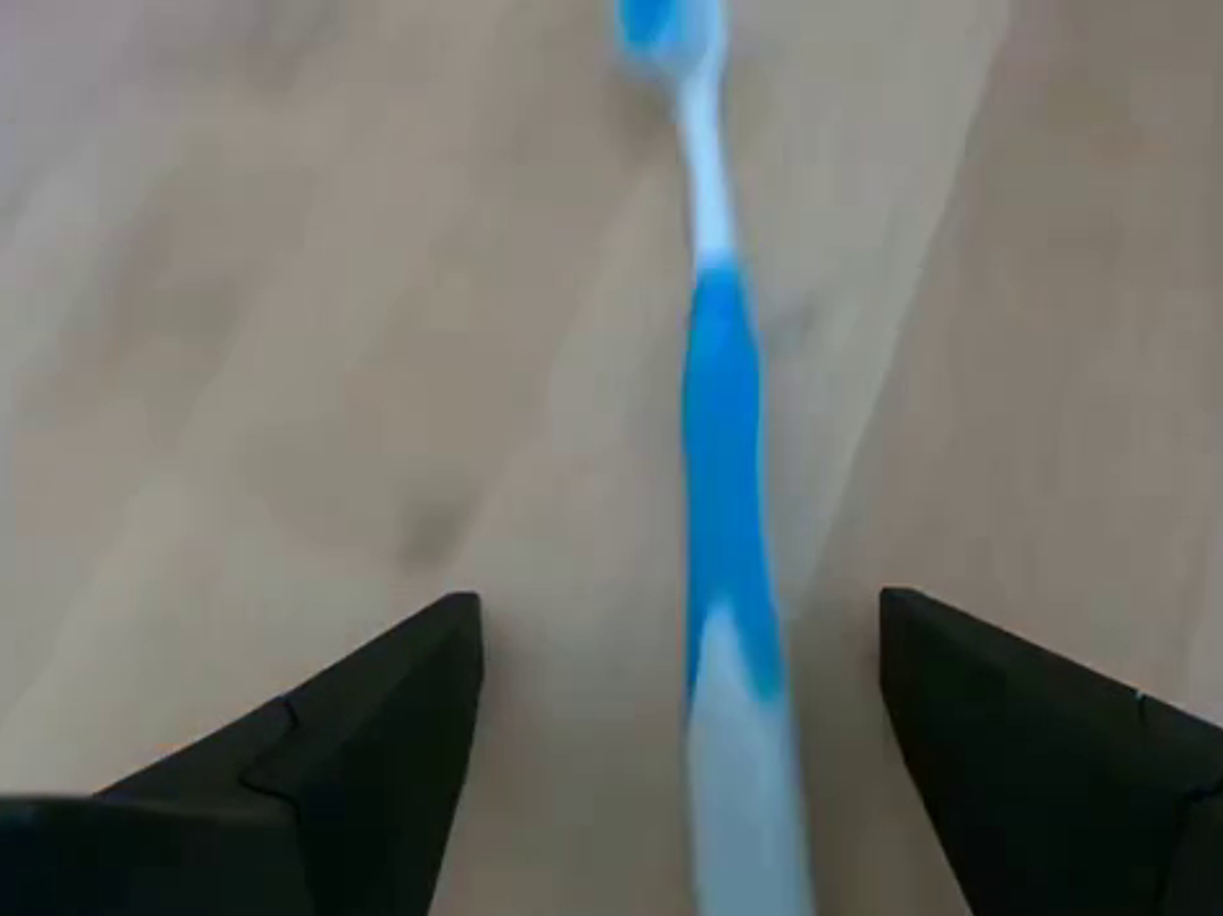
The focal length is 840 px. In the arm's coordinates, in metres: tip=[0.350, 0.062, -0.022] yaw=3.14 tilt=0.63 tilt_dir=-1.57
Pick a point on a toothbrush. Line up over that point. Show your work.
Toothbrush: pixel (752, 873)
Spot straight below the gripper: (677, 618)
Gap right in the picture ~ 0.006 m
Gap up in the picture ~ -0.029 m
Picture right, in the arm's axes = (cos(yaw), sin(yaw)) = (cos(3.14), sin(3.14)) = (-1.000, 0.002)
Picture up, in the arm's axes = (-sin(yaw), cos(yaw)) = (-0.002, -1.000)
Move = gap right * picture right + gap up * picture up = 0.006 * (-1.000, 0.002) + (-0.029) * (-0.002, -1.000) = (-0.006, 0.029) m
Target = tip + move = (0.350, 0.062) + (-0.006, 0.029) = (0.344, 0.091) m
Length of the move = sqrt((-0.006)**2 + 0.029**2) = 0.030 m
Already lined up (within 0.02 m)? 0.030 >= 0.02, so no
